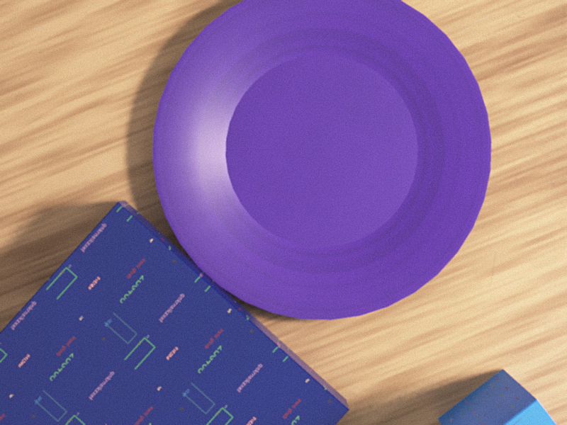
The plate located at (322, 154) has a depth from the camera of four feet.
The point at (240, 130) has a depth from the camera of four feet.
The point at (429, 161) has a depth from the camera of four feet.
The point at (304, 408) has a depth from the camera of four feet.
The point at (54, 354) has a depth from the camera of four feet.
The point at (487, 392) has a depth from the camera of four feet.
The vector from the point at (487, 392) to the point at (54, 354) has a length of one foot.
